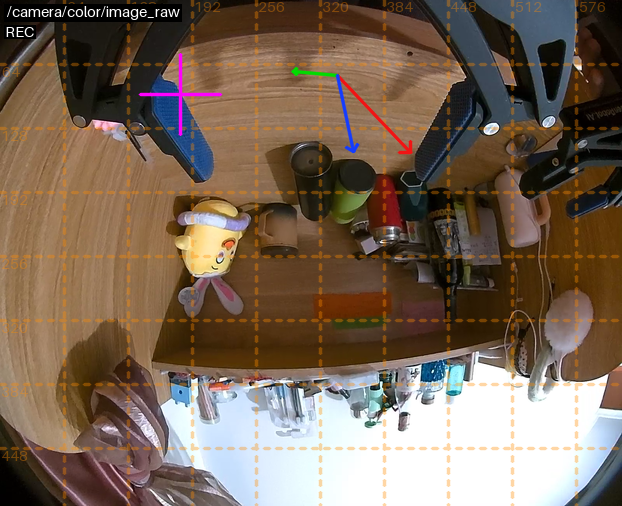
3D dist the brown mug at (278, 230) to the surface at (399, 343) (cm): 38
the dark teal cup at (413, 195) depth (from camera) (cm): 41
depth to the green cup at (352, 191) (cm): 38
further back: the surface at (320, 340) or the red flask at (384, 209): surface at (320, 340)
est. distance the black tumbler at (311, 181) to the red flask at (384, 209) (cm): 15
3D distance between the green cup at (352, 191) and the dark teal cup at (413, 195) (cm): 13
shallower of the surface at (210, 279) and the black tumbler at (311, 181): black tumbler at (311, 181)
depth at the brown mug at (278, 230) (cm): 54
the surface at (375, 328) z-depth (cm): 59
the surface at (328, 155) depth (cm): 33
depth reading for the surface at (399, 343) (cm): 51
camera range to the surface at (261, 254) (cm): 62
